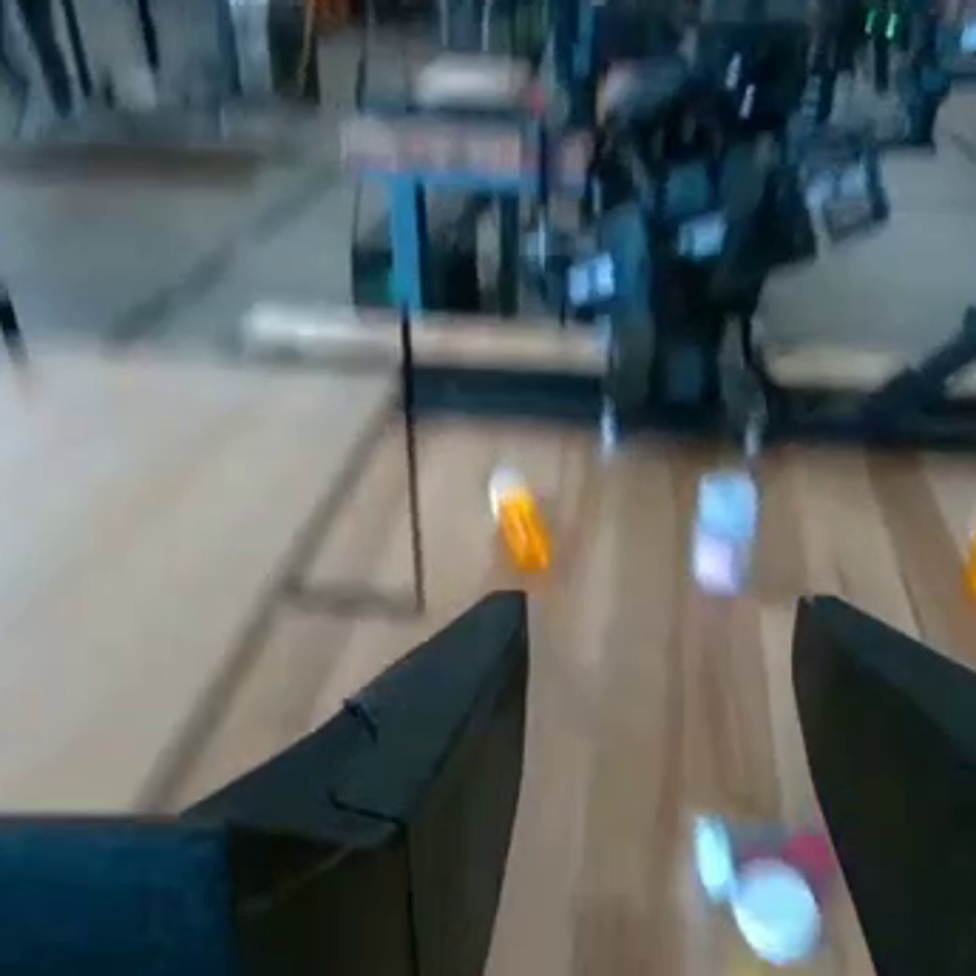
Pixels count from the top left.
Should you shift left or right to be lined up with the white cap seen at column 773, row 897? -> right
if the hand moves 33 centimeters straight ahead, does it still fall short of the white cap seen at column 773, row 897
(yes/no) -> no
